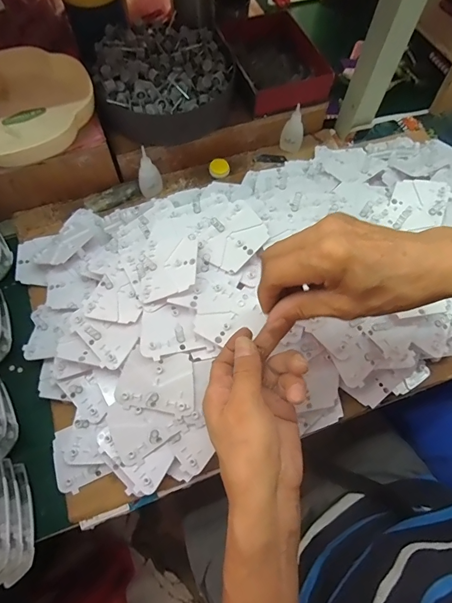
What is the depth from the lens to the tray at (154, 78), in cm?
56.3
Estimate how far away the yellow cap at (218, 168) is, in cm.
59.4
